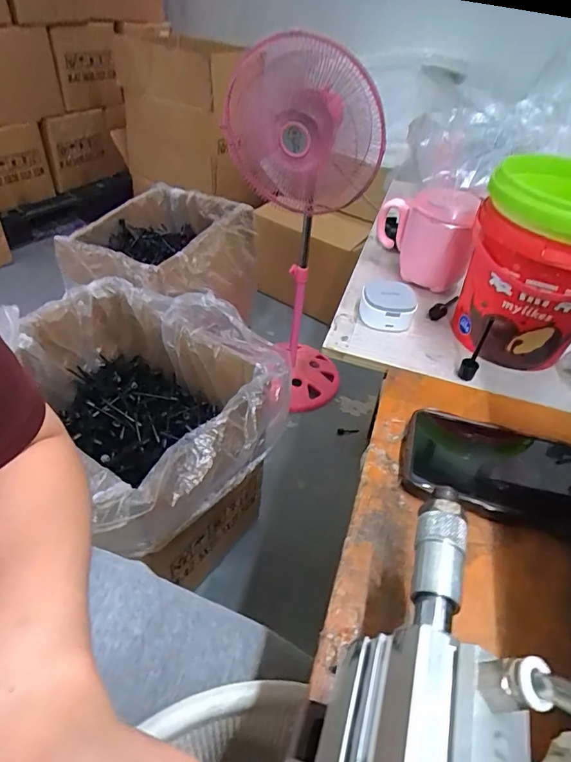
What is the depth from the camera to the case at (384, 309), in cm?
47.6
